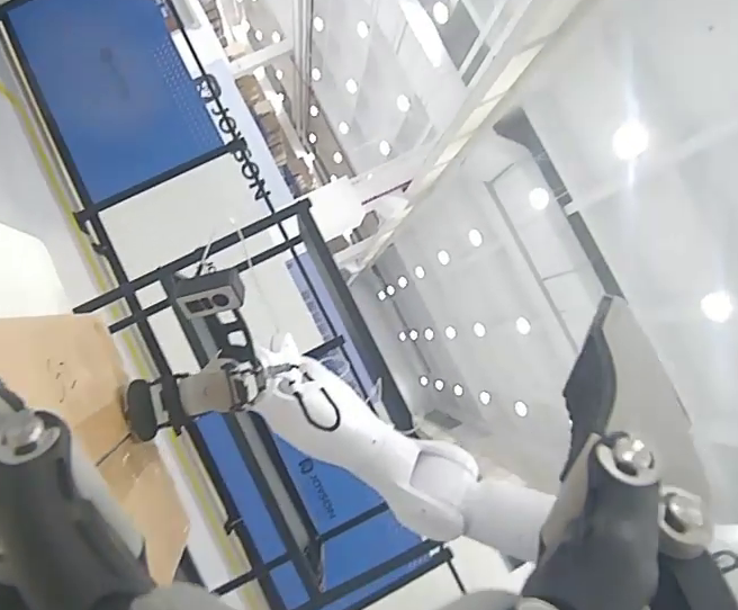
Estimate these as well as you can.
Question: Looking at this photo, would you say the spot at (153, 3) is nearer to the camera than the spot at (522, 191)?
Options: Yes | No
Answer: Yes

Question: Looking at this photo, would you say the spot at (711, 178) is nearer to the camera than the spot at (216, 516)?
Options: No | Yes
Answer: No

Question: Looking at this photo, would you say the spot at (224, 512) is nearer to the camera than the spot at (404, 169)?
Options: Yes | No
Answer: Yes

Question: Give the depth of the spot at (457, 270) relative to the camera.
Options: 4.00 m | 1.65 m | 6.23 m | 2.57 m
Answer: 6.23 m

